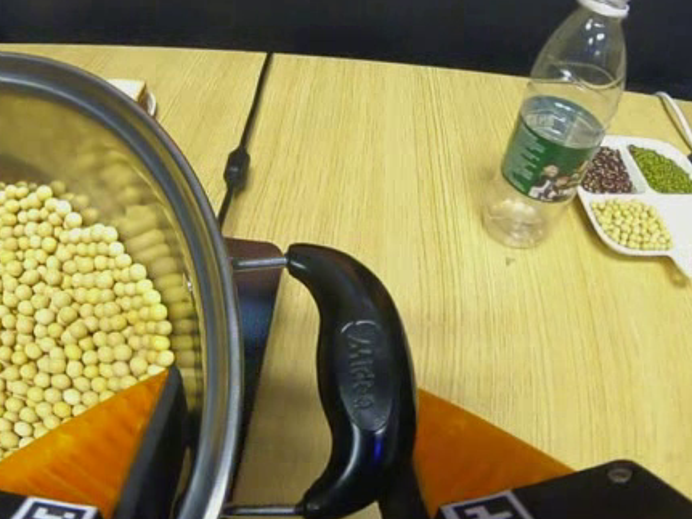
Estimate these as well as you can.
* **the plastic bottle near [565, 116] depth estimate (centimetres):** 27.1
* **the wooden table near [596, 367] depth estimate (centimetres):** 30.1
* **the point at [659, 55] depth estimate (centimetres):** 53.9
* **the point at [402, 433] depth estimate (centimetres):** 11.1
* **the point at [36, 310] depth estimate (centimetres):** 16.4
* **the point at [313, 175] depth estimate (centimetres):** 39.5
